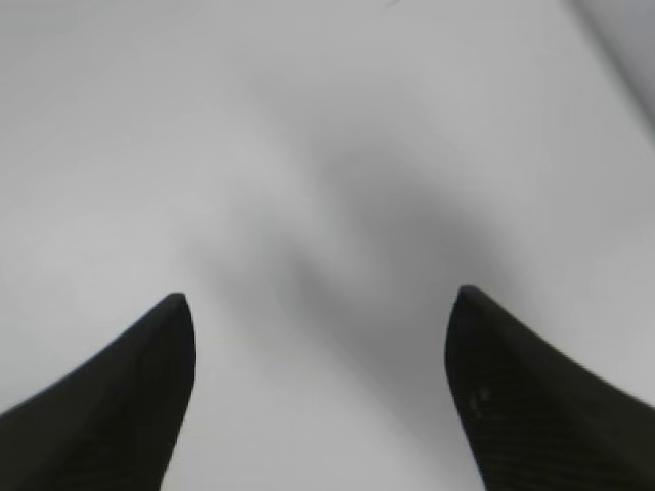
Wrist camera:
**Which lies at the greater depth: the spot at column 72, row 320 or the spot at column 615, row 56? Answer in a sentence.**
My answer is the spot at column 615, row 56.

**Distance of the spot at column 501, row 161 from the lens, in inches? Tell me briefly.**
Close to 10.8 inches.

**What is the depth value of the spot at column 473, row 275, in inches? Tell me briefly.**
Close to 10.3 inches.

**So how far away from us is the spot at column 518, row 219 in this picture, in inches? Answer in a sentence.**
Its depth is about 10.7 inches.

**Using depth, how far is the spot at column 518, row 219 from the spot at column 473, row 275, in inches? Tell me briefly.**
Best guess: 1.6 inches.

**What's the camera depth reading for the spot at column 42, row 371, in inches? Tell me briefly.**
Close to 8.1 inches.

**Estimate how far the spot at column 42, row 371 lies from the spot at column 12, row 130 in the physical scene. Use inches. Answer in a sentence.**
The distance is about 3.9 inches.

